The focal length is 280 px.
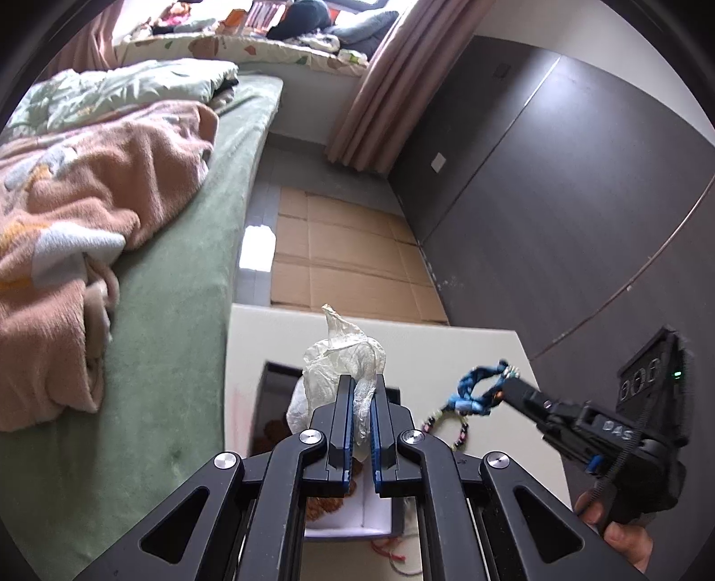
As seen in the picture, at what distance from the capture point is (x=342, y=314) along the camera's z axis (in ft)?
2.893

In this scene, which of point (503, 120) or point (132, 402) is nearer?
point (132, 402)

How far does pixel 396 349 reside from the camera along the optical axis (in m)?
0.300

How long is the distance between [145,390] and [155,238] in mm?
179

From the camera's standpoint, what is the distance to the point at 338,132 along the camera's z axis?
4.369 feet

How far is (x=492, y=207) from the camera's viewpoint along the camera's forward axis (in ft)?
3.014

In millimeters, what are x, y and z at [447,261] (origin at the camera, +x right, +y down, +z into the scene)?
(380, -126, 1126)

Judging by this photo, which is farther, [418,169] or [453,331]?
[418,169]

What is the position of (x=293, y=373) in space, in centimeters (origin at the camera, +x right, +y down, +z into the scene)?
(-4.5, 5.7, 18.1)

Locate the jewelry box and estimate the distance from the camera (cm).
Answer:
[380,515], 14.9 cm

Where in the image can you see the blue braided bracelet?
(478, 388)

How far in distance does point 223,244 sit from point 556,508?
1.162ft

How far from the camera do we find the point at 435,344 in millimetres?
330

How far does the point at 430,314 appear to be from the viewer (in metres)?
1.045

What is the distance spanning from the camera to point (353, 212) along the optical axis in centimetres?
129.3

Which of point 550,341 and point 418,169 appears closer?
point 550,341

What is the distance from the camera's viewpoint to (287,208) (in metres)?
1.122

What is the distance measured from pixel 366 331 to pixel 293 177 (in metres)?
1.228

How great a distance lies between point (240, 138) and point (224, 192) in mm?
222
